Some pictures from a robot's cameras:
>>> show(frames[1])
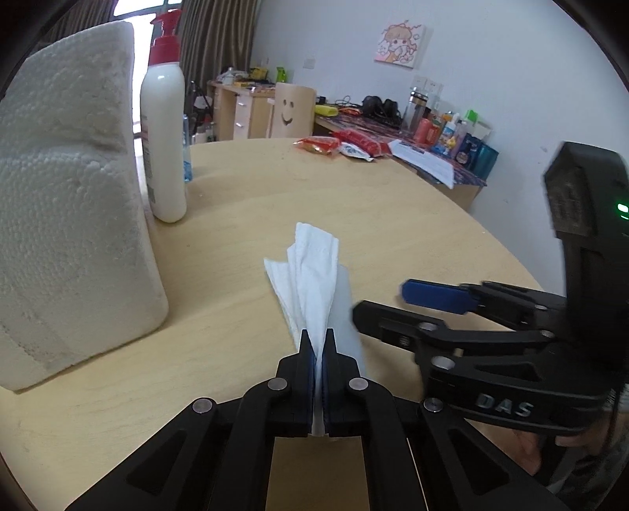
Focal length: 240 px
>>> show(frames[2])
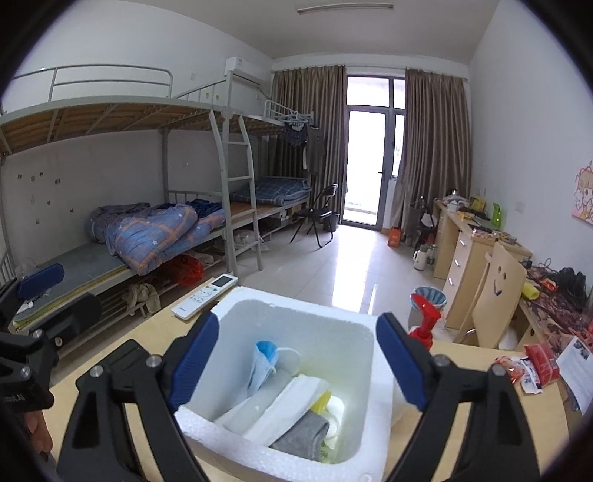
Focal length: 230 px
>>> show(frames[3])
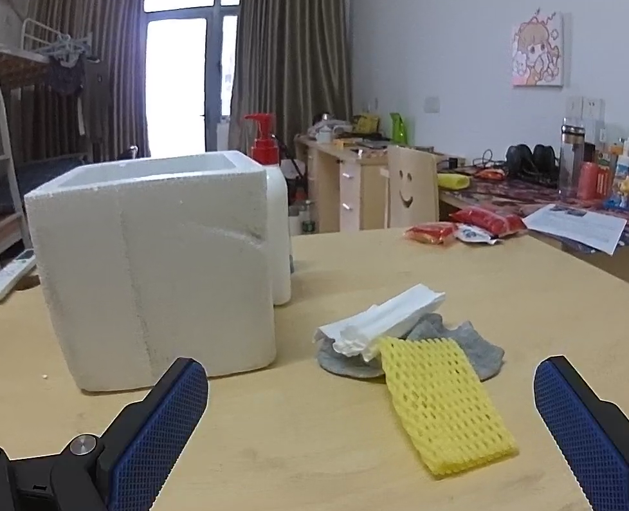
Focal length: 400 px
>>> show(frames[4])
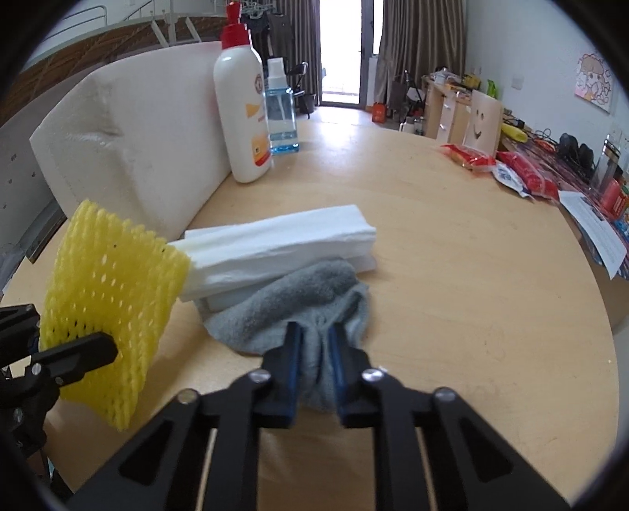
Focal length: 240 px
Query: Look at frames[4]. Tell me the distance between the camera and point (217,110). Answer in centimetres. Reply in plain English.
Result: I'd estimate 18.4 cm.
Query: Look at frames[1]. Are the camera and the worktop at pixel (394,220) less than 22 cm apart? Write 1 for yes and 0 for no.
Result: 0
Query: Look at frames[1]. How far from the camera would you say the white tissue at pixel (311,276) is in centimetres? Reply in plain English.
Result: The camera is 12.4 cm from the white tissue at pixel (311,276).
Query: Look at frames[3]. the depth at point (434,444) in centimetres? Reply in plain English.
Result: It's roughly 20.6 cm from the lens.
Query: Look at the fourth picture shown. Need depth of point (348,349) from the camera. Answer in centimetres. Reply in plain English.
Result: Roughly 9.6 cm from the viewpoint.
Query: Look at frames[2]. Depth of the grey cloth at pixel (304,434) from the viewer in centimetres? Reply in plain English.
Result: The camera is 16.3 cm from the grey cloth at pixel (304,434).
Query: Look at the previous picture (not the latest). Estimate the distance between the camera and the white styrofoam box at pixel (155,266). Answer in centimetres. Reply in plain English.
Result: Close to 25.6 cm.
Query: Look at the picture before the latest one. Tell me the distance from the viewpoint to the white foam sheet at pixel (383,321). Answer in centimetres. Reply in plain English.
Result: Roughly 30.0 cm from the viewpoint.
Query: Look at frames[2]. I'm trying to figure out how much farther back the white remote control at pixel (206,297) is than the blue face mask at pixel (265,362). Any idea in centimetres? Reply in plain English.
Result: 24.1 cm more distance.
